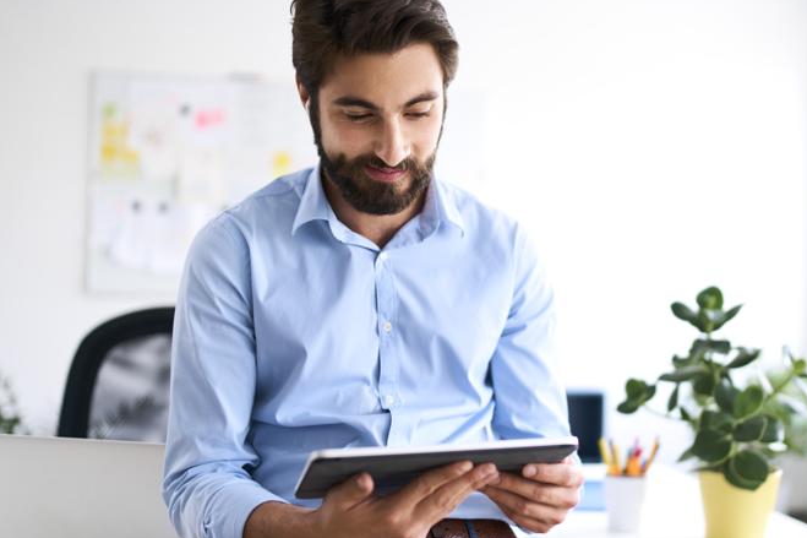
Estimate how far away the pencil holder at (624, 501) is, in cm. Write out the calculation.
Edge pixels: (624, 476), (624, 533)
True span ≈ 9.4 cm
Span in pixels = 533 - 476 = 57 px
Focal length ≈ 960 px
Distance = focal length * true span / span in pixels = 960 * 9.4 / 57 = 158.3 cm
